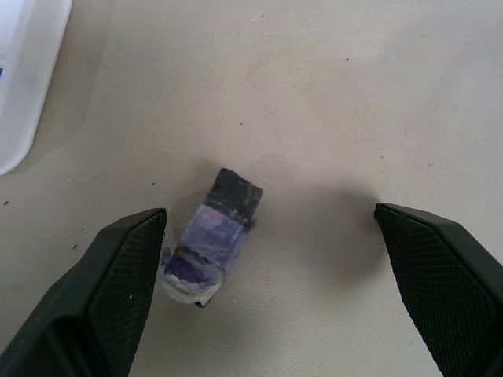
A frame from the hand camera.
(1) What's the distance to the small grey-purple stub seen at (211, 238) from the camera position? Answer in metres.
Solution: 0.087 m
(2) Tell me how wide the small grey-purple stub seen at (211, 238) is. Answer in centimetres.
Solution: 1.7 cm
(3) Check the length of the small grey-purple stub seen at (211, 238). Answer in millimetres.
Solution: 40 mm
